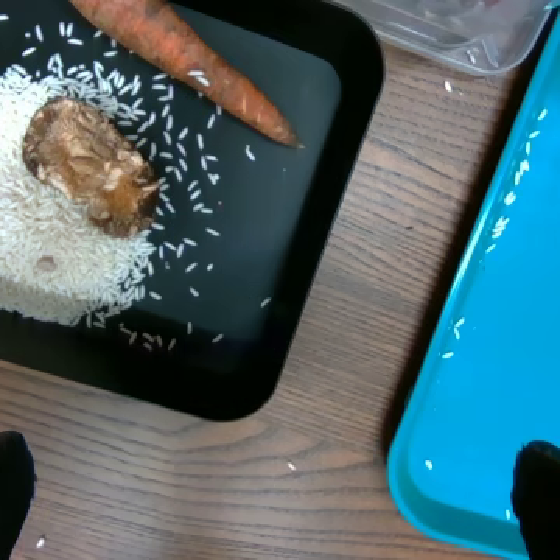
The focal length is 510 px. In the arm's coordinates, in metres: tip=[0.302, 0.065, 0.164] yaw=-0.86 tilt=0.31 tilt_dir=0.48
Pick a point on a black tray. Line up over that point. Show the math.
Black tray: at (299, 44)
Where the gripper would land: (249, 297)
Offset right in the image ≈ 0.023 m
Offset up in the image ≈ 0.123 m
Image right, in the arm's axes = (cos(yaw), sin(yaw)) = (cos(-0.86), sin(-0.86)) = (0.652, -0.758)
Image up, in the arm's axes = (-sin(yaw), cos(yaw)) = (0.758, 0.652)
Move = offset right × image right + offset up × image up = 0.023 × (0.652, -0.758) + 0.123 × (0.758, 0.652) = (0.108, 0.063) m
New position = tip + move = (0.302, 0.065) + (0.108, 0.063) = (0.410, 0.128) m
Distance to move = √(0.108² + 0.063²) = 0.125 m
Lined up already (within 0.02 m)? 0.125 ≥ 0.02, so no
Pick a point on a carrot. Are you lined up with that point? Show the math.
Carrot: at (143, 24)
Where the gripper would land: (249, 297)
Offset right in the image ≈ -0.046 m
Offset up in the image ≈ 0.124 m
Image right, in the arm's axes = (cos(yaw), sin(yaw)) = (cos(-0.86), sin(-0.86)) = (0.652, -0.758)
Image up, in the arm's axes = (-sin(yaw), cos(yaw)) = (0.758, 0.652)
Move = offset right × image right + offset up × image up = -0.046 × (0.652, -0.758) + 0.124 × (0.758, 0.652) = (0.064, 0.116) m
New position = tip + move = (0.302, 0.065) + (0.064, 0.116) = (0.366, 0.181) m
Distance to move = √(0.064² + 0.116²) = 0.132 m
Lined up (within 0.02 m)? 0.132 ≥ 0.02, so no
